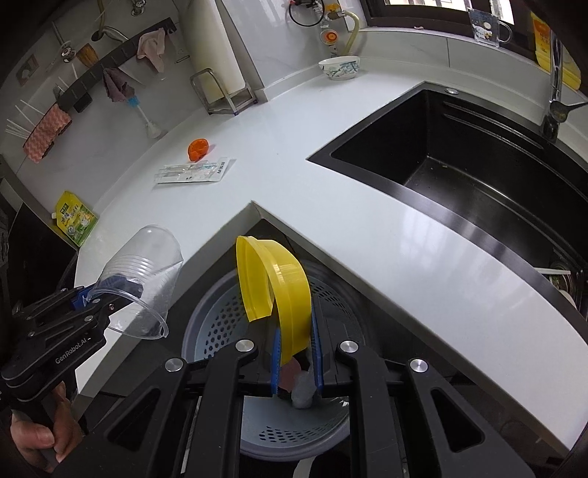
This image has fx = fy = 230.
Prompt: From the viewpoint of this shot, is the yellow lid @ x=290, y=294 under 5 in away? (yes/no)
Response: yes

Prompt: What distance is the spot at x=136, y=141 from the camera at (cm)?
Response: 54.4 cm

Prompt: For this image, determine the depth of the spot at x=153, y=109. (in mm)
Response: 521 mm

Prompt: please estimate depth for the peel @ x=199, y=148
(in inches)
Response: 16.3 in

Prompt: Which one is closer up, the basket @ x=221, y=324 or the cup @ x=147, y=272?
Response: the cup

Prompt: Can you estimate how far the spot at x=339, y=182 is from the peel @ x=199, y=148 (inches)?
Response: 13.1 in

